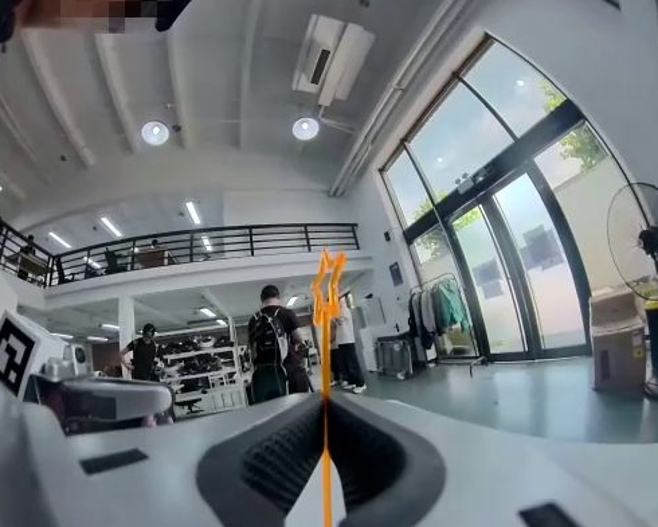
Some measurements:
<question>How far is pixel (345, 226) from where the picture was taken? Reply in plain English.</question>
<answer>I'd say 5.59 m.</answer>
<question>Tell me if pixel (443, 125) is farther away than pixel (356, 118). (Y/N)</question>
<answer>N</answer>
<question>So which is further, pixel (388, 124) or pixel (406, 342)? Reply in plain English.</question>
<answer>The more distant is pixel (388, 124).</answer>
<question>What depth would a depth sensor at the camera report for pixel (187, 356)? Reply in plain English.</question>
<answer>3.12 m.</answer>
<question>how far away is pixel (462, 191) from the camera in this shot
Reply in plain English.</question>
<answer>I'd estimate 2.97 m.</answer>
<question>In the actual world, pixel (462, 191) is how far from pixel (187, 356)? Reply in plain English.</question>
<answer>Around 5.72 m.</answer>
